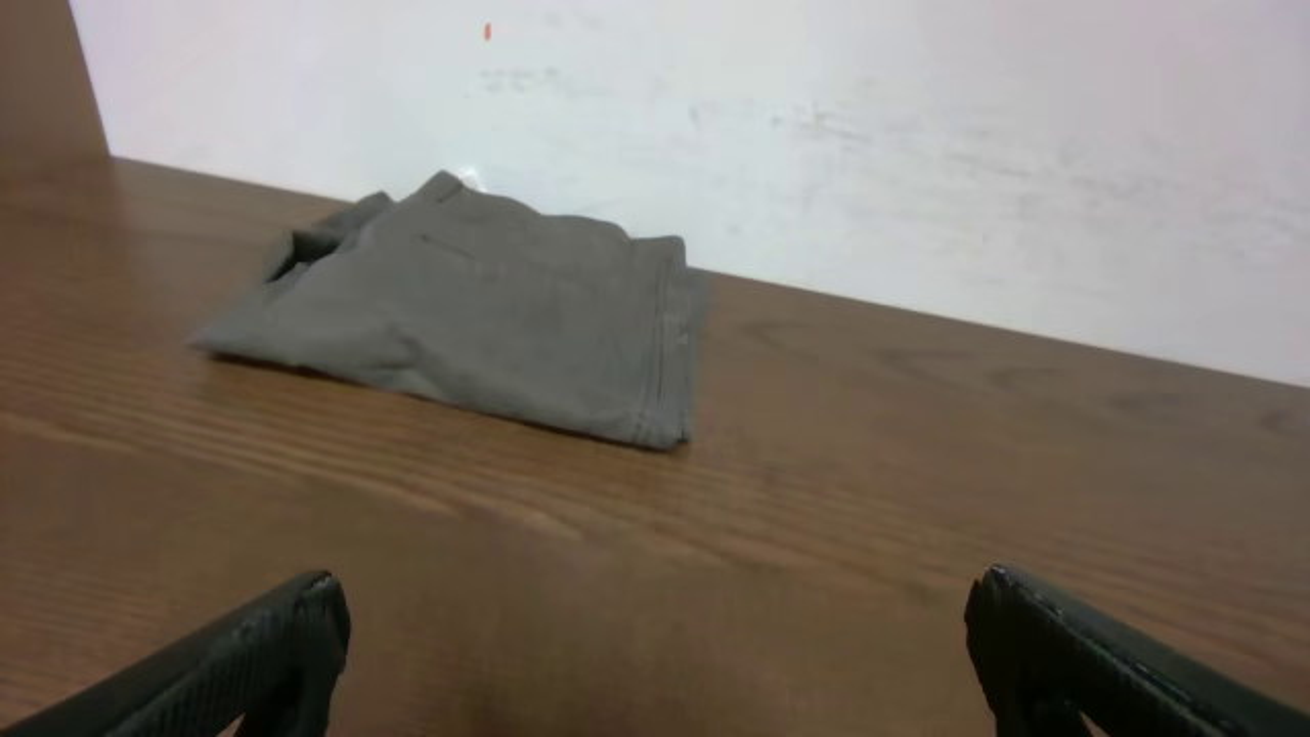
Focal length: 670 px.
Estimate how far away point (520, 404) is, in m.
0.370
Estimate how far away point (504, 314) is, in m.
0.428
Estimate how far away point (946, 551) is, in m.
0.356
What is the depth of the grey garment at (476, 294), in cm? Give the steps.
Physical size ≈ 28.4 cm
Opposite edges: (279, 251), (694, 343)
Size in pixels = √((694 − 279)² + (343 − 251)²) = 425 px
Distance = focal length × physical size / size in pixels = 670 × 28.4 / 425 = 44.8 cm
